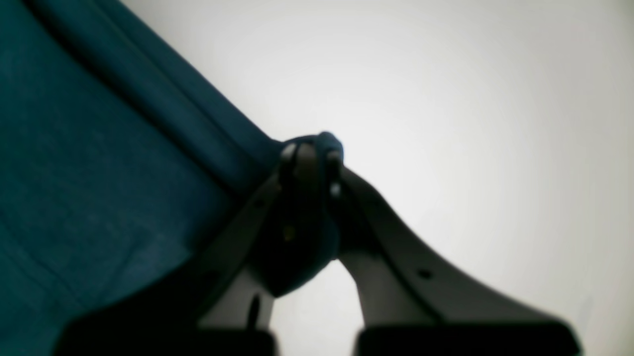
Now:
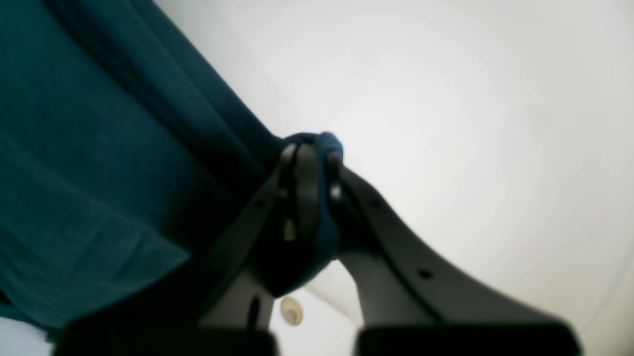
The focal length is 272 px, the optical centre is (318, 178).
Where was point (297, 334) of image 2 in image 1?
out of view
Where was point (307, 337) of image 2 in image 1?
out of view
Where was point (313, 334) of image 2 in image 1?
out of view
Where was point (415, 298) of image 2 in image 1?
on the gripper
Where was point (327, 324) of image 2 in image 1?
out of view
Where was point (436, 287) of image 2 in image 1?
on the gripper
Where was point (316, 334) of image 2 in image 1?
out of view
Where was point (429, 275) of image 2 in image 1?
on the gripper
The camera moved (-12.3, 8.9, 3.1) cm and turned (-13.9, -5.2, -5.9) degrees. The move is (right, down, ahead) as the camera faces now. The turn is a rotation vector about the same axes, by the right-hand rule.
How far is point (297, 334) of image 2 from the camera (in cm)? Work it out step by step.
In image 1: out of view, so can't triangulate
Depth ~ 66.0 cm
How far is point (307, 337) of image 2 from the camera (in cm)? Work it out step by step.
In image 1: out of view, so can't triangulate
Depth ~ 66.2 cm
